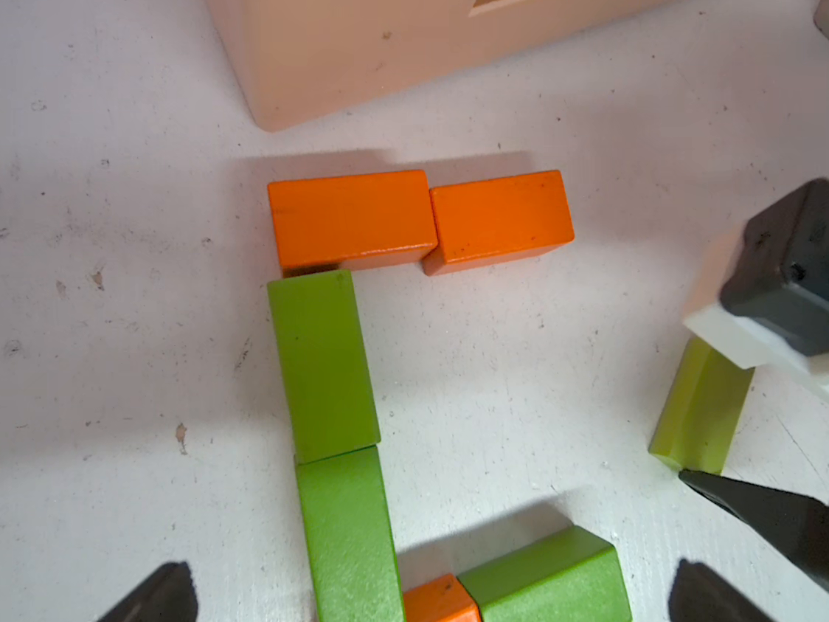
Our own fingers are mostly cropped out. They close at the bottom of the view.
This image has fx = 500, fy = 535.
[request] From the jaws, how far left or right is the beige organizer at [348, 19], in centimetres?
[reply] 2.4 centimetres left.
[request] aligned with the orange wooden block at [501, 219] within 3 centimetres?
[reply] No.
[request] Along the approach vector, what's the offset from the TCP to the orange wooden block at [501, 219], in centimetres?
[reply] About 12.5 centimetres.
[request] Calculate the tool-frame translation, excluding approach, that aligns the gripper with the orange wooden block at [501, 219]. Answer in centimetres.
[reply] 2.9 centimetres right; 3.1 centimetres up.
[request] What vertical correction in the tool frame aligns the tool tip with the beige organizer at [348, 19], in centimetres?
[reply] 9.4 centimetres up.
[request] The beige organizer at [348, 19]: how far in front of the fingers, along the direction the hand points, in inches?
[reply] About 4.3 inches.
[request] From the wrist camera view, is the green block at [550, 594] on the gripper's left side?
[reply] No.
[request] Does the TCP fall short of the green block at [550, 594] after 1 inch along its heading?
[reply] Yes.
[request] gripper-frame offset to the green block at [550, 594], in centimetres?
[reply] 4.6 centimetres right; 8.3 centimetres down; 5.8 centimetres forward.
